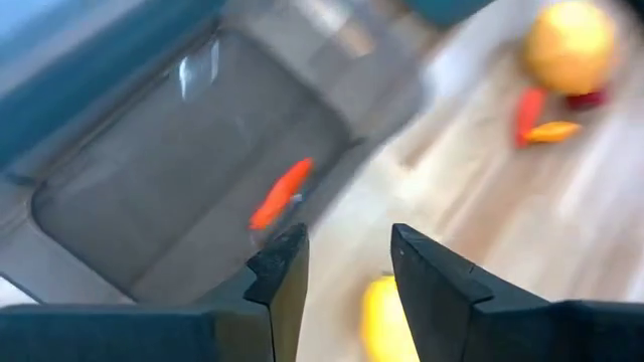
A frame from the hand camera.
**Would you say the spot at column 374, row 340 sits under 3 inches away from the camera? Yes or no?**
no

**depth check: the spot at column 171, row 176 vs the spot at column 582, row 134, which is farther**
the spot at column 582, row 134

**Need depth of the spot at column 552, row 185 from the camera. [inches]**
11.3 inches

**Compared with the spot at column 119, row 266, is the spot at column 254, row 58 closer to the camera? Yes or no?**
no

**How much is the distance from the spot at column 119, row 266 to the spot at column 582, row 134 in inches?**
15.5 inches

